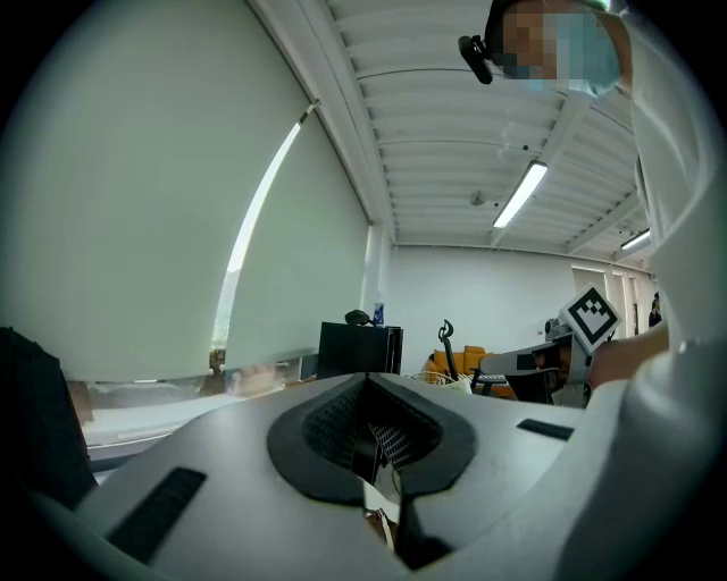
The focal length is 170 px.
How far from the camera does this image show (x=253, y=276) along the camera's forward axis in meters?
0.708

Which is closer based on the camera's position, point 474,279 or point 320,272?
point 320,272

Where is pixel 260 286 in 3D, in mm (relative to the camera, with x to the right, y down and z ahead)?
(-487, -19, 747)

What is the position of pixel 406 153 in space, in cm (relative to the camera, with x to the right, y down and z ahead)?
(46.8, -149.4, 155.1)

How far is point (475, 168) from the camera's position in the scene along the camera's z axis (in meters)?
1.512

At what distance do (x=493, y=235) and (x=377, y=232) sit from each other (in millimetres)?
2131

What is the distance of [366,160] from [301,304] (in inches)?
61.64

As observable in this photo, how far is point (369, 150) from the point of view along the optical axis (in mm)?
1433

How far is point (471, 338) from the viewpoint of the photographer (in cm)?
261.8

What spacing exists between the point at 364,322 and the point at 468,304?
2.557 m

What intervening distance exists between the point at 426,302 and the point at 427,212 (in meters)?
1.516

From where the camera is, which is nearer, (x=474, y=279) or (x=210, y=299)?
(x=210, y=299)

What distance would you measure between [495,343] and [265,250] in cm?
346.9

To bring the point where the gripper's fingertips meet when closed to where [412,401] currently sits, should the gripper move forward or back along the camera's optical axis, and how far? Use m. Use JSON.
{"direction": "back", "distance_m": 0.041}

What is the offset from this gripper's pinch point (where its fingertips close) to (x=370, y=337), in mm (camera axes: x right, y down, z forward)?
(28, 168, 674)

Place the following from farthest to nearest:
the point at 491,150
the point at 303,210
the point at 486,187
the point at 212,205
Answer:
the point at 486,187, the point at 491,150, the point at 303,210, the point at 212,205

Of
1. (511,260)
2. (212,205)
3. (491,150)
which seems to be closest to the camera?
(212,205)

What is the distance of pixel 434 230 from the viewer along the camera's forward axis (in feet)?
9.629

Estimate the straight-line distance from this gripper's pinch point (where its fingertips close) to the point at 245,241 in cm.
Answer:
80.3

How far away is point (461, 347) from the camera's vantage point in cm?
262.8

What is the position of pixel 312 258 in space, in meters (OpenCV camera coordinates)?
(-0.349, -0.225, 1.156)

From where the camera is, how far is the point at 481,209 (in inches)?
83.71

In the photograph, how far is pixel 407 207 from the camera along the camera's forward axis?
8.020 feet

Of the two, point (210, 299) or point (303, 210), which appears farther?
point (303, 210)

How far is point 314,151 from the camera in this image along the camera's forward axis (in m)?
1.023

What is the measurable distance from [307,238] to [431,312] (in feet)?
8.179

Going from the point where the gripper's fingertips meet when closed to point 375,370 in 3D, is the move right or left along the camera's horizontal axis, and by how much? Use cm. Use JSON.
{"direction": "right", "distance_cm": 4.8}
